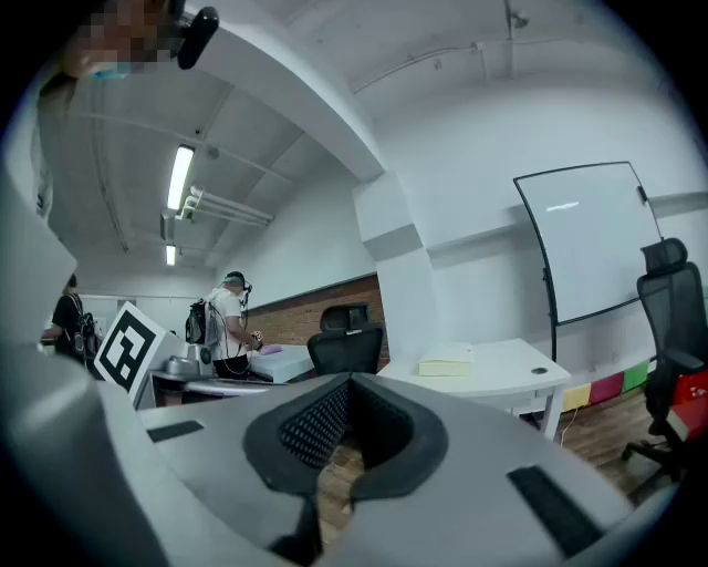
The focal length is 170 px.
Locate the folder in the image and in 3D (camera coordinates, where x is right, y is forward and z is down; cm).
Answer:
(449, 361), at (39.7, 60.1, 30.7)

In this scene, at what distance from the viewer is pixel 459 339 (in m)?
1.095

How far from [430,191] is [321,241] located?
1.188 meters

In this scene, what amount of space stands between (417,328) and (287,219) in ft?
7.168

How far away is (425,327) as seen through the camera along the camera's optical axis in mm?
1088

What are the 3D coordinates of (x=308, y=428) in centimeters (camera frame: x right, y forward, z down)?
(-2.3, 6.7, 7.0)

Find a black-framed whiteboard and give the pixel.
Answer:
(580, 238)

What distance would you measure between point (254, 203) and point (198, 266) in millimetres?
3509

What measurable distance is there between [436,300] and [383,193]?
2.851 feet

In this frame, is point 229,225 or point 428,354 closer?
point 428,354

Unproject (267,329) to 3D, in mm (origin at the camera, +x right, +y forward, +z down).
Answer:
(-1472, 2599, 715)

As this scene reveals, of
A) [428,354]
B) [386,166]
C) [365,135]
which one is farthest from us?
[386,166]

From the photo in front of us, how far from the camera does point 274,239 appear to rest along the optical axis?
2354mm

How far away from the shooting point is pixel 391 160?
4.203 feet

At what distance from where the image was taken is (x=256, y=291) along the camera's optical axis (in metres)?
2.623

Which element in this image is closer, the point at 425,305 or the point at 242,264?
the point at 425,305

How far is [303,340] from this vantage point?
2065 mm

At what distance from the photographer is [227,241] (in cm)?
322.3

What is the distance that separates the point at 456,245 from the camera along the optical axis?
3.715 feet
